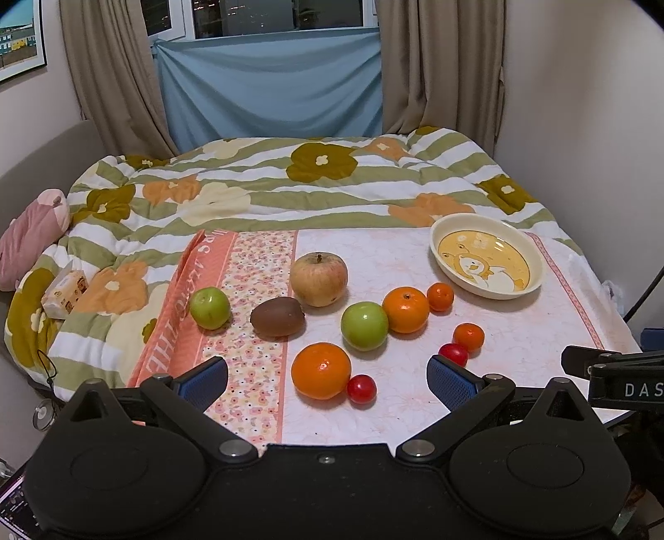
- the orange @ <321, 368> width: 5.8 cm.
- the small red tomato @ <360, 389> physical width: 3.0 cm.
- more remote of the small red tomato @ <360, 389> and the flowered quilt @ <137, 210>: The flowered quilt.
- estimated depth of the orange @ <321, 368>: 29.6 cm.
